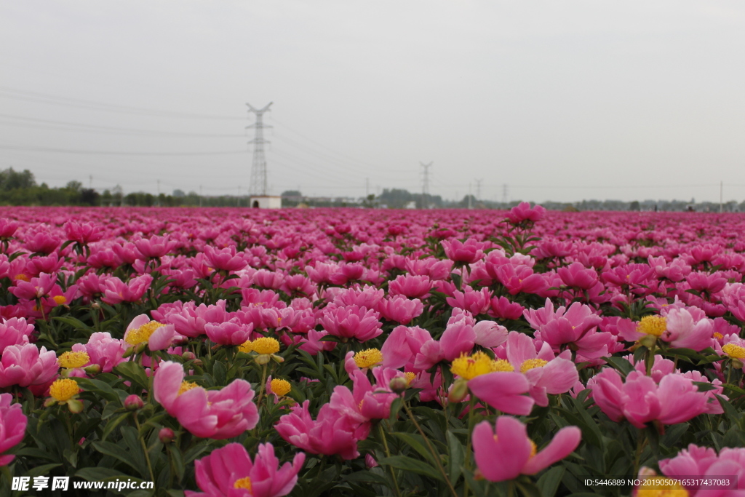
Prompt: Determine whether the yellow stamen at (472,365) or the pink peony flower at (517,448) is larger by longest dimension. Format: JSON
Response: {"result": "pink peony flower"}

Prompt: In the real world, how long is the magenta flower at (647,397) in cm? Format: JSON
Response: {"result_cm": 12.5}

